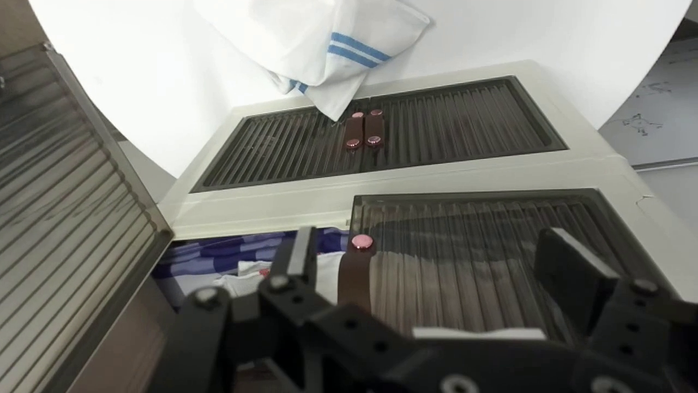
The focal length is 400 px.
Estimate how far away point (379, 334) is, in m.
0.089
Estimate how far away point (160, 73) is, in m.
0.647
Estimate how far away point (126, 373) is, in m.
0.377
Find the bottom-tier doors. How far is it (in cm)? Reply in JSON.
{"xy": [463, 120], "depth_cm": 46.5}
